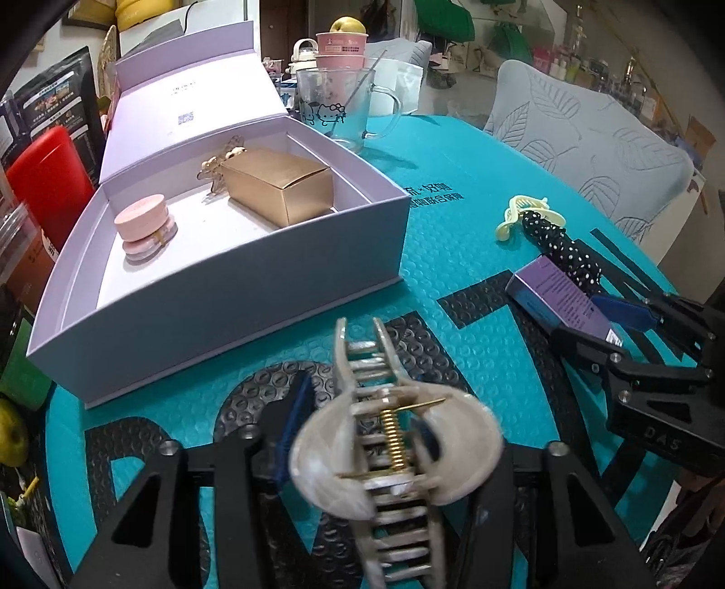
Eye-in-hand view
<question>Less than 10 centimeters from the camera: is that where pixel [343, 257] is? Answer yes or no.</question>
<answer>no</answer>
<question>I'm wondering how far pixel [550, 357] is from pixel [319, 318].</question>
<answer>Roughly 13.8 centimeters.</answer>
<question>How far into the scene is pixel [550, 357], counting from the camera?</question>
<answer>Roughly 13.6 centimeters from the viewpoint.</answer>
